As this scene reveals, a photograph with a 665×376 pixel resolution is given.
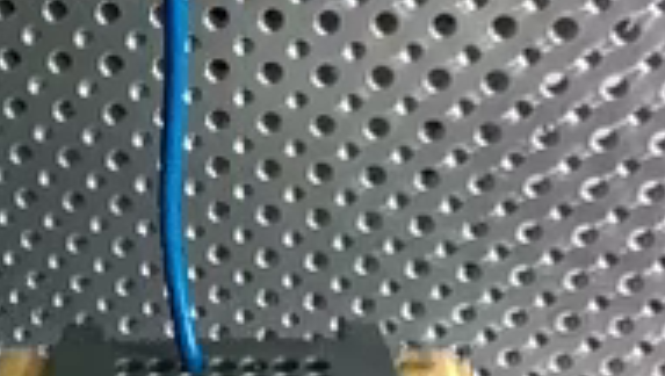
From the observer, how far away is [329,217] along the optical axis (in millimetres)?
420

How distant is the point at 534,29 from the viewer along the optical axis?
376 mm

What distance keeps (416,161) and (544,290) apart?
0.253 ft

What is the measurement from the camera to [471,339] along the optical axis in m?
0.440

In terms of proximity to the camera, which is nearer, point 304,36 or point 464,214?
point 304,36

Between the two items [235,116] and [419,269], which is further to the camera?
[419,269]

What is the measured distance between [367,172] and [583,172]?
7.9cm

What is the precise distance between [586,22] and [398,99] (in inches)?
2.69

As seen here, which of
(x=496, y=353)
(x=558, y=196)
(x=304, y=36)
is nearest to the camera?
(x=304, y=36)

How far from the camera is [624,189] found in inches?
15.88

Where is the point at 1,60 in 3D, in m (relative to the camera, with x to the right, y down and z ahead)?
(-0.126, -0.049, 0.393)

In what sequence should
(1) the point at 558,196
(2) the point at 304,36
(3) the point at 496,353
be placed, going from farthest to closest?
(3) the point at 496,353 → (1) the point at 558,196 → (2) the point at 304,36

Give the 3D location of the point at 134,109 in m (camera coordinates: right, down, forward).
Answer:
(-0.076, -0.030, 0.398)

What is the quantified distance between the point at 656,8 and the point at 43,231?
9.74 inches

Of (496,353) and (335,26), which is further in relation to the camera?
(496,353)

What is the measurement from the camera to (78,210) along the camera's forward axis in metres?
0.422

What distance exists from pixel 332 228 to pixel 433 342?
6.8 cm

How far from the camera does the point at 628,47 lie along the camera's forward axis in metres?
0.377

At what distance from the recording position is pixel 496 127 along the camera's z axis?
1.307ft

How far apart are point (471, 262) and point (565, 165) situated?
0.174 ft

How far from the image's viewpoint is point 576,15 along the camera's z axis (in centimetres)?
37.3

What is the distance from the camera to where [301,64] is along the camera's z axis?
1.268 feet

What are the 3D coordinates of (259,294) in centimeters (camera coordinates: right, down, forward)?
(-3.0, 4.4, 43.6)
